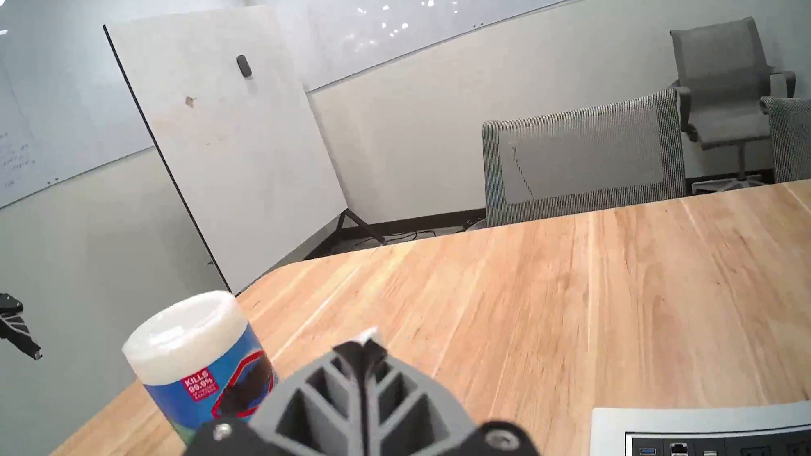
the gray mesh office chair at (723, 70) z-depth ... 1554 mm
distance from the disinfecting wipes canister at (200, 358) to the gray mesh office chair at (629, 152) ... 889 mm
